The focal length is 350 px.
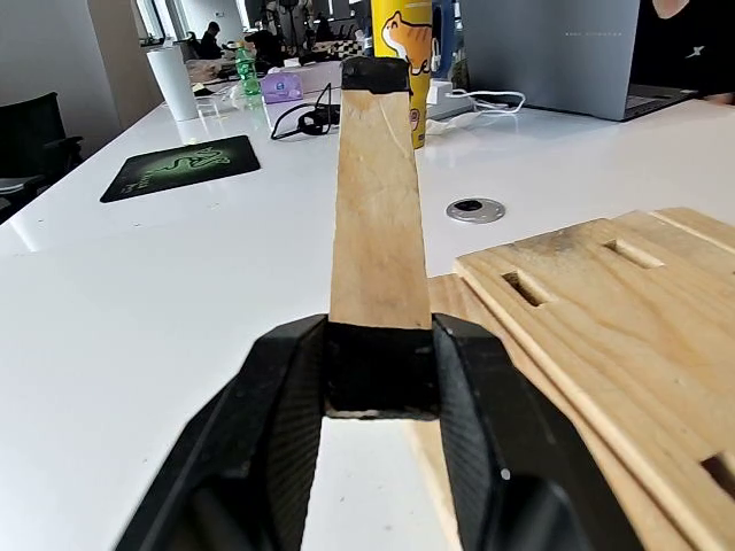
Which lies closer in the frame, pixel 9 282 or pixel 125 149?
pixel 9 282

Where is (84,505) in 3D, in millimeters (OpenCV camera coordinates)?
(-138, 98, 164)

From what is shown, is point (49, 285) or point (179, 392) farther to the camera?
point (49, 285)

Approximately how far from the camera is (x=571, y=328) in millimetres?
189

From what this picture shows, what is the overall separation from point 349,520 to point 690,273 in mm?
241

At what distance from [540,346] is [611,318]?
4.6cm

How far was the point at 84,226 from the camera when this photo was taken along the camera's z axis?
0.447 m

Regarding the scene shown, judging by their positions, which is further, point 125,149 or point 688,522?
point 125,149

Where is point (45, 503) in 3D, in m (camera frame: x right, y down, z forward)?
(-0.160, 0.099, 0.166)

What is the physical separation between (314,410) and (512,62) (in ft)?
2.510

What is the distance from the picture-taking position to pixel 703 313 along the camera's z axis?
18.7 centimetres

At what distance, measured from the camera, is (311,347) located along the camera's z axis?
3.34 inches

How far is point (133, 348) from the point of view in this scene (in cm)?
25.0

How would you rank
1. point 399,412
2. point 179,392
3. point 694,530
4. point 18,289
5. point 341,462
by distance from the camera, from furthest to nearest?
point 18,289
point 179,392
point 341,462
point 694,530
point 399,412

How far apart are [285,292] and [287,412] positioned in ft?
0.748

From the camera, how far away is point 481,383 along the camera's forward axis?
0.214ft

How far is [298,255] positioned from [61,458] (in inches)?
8.53

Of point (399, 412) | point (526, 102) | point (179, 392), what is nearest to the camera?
point (399, 412)

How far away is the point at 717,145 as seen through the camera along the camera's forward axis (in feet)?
1.432

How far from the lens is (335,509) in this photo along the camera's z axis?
152 millimetres

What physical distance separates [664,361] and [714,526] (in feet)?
0.246

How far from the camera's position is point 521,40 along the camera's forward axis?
592 mm

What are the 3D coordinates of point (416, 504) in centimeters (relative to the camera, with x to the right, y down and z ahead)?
(1.8, 8.8, 15.0)
